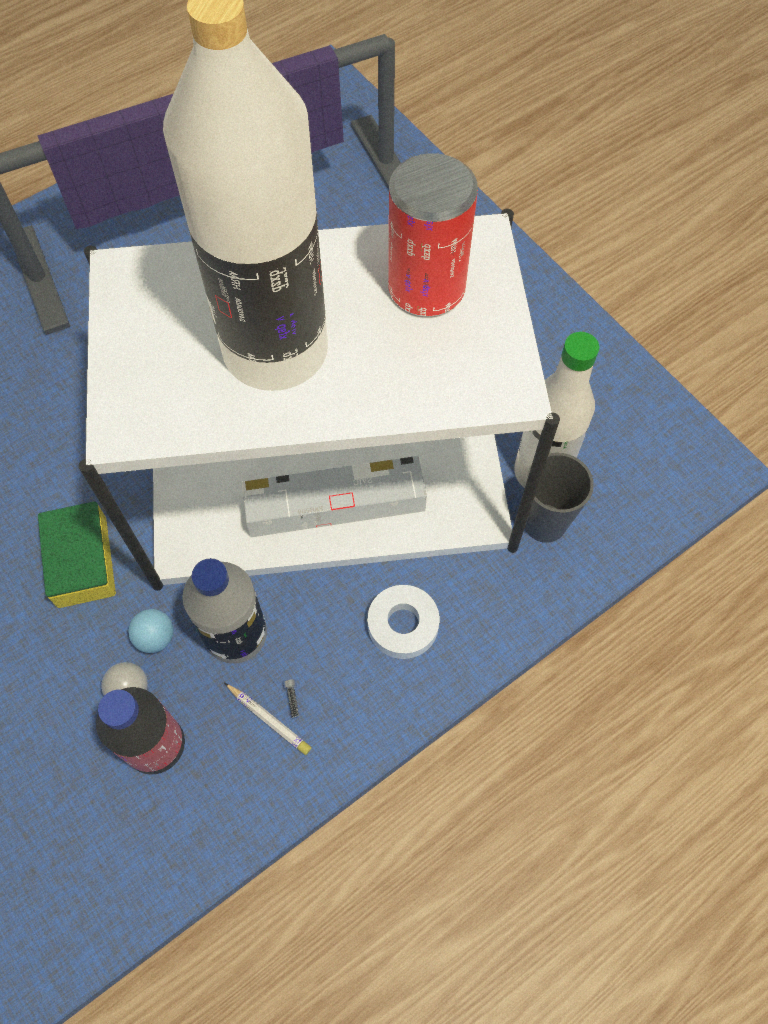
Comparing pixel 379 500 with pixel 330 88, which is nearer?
pixel 379 500

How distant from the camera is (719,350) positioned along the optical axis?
208.1cm

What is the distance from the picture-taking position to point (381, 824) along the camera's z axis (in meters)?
1.658

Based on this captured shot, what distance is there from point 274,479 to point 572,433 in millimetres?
301

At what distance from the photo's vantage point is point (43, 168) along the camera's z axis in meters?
2.304

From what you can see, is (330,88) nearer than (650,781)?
Yes

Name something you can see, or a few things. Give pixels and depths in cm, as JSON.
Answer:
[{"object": "sponge", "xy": [76, 555], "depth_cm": 95.1}]

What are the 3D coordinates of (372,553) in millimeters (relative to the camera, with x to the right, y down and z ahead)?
(-12, 43, 977)

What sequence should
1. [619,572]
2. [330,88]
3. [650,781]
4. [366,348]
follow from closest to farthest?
[366,348]
[619,572]
[330,88]
[650,781]

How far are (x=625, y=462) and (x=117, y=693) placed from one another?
58.3 centimetres

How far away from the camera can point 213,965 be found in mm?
1563

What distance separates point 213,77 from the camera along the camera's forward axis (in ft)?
1.733

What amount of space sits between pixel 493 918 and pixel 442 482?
0.927 m

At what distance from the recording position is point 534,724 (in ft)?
5.683

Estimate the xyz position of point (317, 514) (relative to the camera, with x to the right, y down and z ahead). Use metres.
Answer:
(-0.067, 0.003, 0.961)

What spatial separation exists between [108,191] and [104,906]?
737mm

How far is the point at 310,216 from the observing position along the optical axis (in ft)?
2.071

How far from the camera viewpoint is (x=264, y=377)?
754mm
